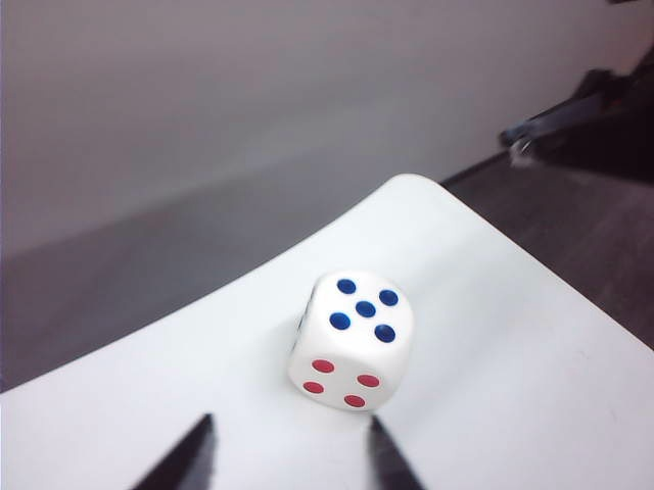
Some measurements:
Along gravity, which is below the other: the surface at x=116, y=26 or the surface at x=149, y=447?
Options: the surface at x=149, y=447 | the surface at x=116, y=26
the surface at x=149, y=447
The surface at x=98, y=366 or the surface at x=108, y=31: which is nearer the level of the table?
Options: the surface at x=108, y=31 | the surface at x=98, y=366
the surface at x=98, y=366
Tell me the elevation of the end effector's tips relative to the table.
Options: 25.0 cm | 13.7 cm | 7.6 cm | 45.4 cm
25.0 cm
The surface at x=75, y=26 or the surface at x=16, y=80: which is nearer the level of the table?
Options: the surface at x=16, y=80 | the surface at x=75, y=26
the surface at x=16, y=80
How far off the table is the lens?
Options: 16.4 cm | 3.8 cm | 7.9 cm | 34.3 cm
34.3 cm
